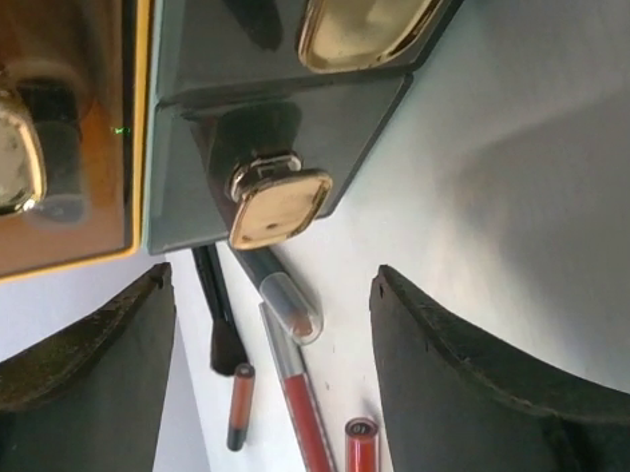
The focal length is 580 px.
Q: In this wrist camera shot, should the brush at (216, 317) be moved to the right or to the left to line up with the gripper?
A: right
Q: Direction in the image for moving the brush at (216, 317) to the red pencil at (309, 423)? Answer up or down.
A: down
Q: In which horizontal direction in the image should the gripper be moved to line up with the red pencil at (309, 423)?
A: right
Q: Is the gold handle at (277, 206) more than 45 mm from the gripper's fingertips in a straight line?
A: Nope
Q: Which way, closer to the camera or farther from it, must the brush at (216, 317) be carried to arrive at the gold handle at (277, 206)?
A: closer
